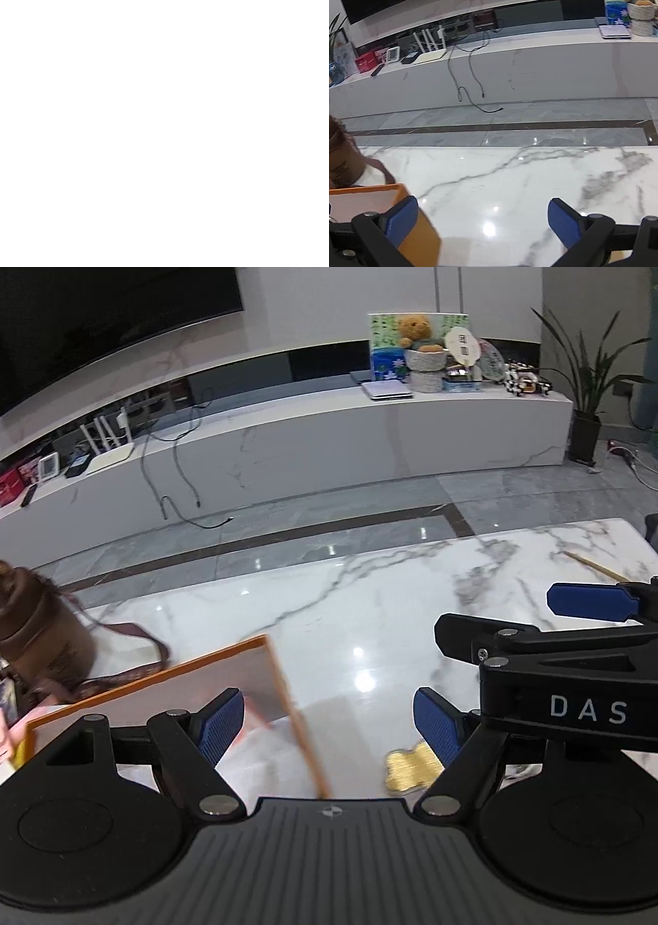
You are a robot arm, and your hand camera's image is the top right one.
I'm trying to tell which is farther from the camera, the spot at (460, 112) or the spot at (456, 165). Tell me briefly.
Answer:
The spot at (460, 112) is further away.
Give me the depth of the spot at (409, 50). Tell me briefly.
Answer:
5.2 ft.
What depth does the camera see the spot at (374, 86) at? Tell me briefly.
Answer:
5.2 ft, roughly.
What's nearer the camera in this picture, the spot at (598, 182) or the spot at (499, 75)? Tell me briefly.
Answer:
The spot at (598, 182) is nearer.
